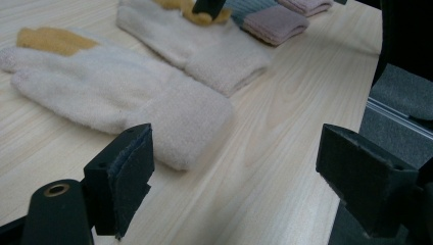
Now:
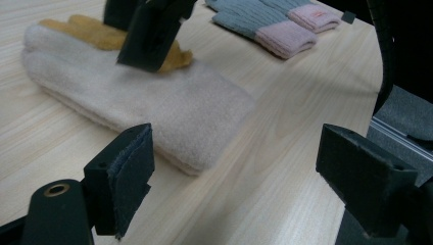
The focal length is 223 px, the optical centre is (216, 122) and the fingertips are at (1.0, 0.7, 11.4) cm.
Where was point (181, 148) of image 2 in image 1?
[165, 144]
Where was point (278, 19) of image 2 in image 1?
[266, 5]
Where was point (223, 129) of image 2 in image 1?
[208, 127]
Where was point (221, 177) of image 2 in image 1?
[209, 172]
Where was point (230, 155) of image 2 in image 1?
[219, 149]
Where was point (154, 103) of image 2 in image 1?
[140, 105]
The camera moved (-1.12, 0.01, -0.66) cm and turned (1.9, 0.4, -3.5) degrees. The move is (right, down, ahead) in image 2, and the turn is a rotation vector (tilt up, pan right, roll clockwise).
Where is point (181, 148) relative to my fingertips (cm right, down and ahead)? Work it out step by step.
In image 1: (165, 144)
Lens distortion: small
Corrected for the turn = (165, 144) rotated by (-1.9, -0.4, 3.5) degrees = (162, 148)
Parallax in x = 162 - 181 = -19 px
Pixels from centre = 162 - 216 = -54 px
Depth = (focal length × move right - pixels from centre × move ahead) / parallax = (223 × (-1.12) - (-54) × (-0.66)) / (-19) = (-249.76 - 35.64) / (-19) = -285.4 / (-19) = 15.0 cm
Right of the camera = (x - centre x) × depth / focal length = (181 - 216) × 15.0 / 223 = -2.4 cm
Down from the camera = (y - centre y) × depth / focal length = (148 - 122) × 15.0 / 223 = 1.7 cm
Offset = (right, down, depth) - fingertips = (-2.4, 1.7, 15.0) - (1.0, 0.7, 11.4) = (-3.4, 1.0, 3.6) cm
Between the fingers? no
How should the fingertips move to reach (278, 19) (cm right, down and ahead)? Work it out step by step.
In image 1: (266, 5)
Lens distortion: small
Corrected for the turn = (266, 5) rotated by (-1.9, -0.4, 3.5) degrees = (270, 18)
Parallax in x = 270 - 278 = -8 px, too small to triangulate
Estimated depth ≈ 30.9 cm
Right of the camera = (x - centre x) × depth / focal length = (278 - 216) × 30.9 / 223 = 8.6 cm
Down from the camera = (y - centre y) × depth / focal length = (19 - 122) × 30.9 / 223 = -14.3 cm
Offset = (right, down, depth) - fingertips = (8.6, -14.3, 30.9) - (1.0, 0.7, 11.4) = (7.6, -15.0, 19.5) cm
Between the fingers? no
